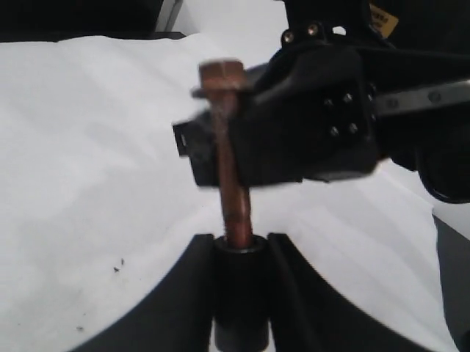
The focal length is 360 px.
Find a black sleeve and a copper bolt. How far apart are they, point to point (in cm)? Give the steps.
Black sleeve: at (239, 301), depth ~ 10.5 cm
Copper bolt: at (229, 162), depth ~ 10.6 cm
Gap across the image ~ 4.0 cm
Depth gap = 10.6 - 10.5 = 0.1 cm
Straight-line distance = sqrt(gap across the image**2 + depth gap**2) = sqrt(4.0**2 + 0.1**2) = 4.0 cm
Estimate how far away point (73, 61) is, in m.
0.463
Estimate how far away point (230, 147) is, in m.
0.105
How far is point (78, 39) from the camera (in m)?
0.512
